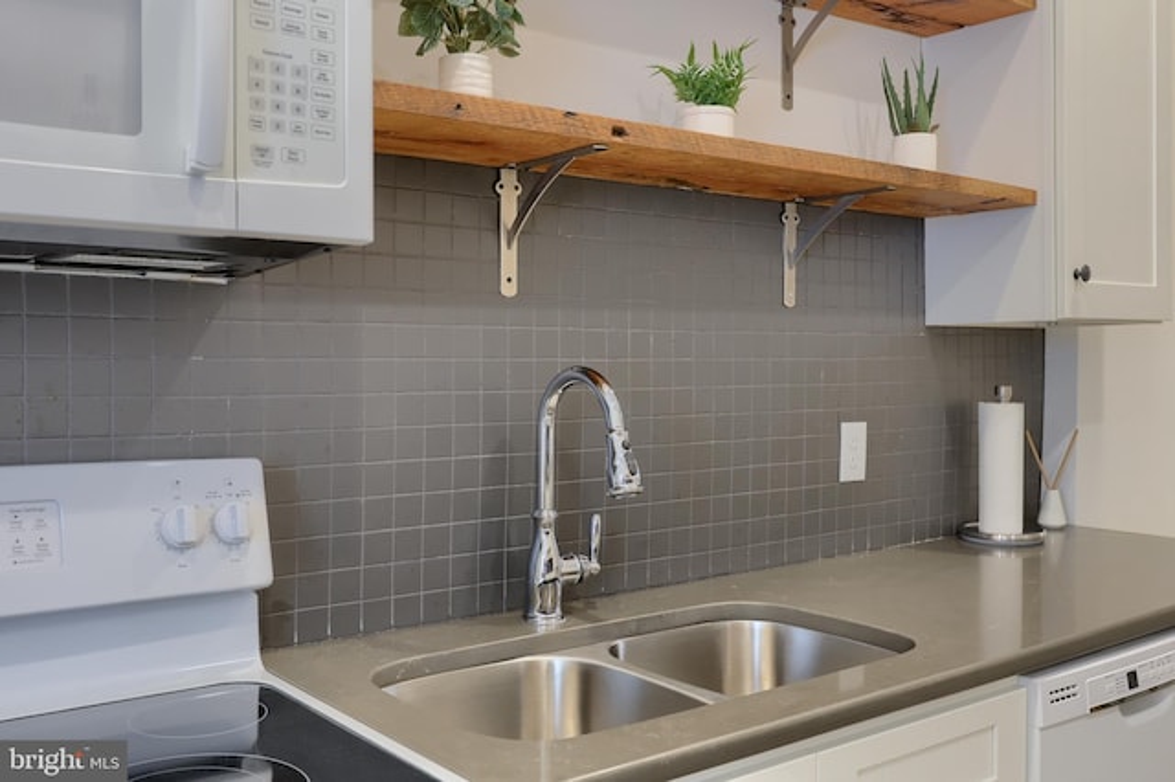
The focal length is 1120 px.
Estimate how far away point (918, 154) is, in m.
2.137
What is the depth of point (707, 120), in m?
1.771
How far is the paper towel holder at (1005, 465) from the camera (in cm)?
231.2
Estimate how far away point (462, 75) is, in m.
1.497
